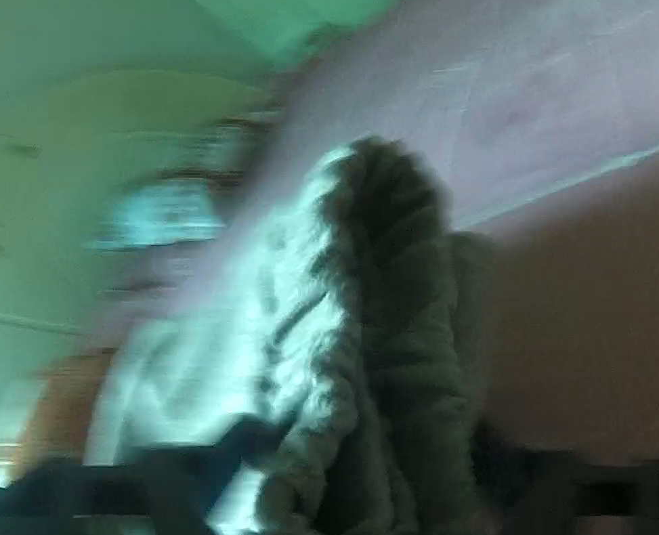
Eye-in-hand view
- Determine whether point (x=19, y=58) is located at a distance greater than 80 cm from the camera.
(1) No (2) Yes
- (2)
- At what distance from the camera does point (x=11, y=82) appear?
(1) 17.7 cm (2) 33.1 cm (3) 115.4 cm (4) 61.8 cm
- (3)
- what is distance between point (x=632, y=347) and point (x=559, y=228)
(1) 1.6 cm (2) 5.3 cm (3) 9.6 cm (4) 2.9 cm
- (3)
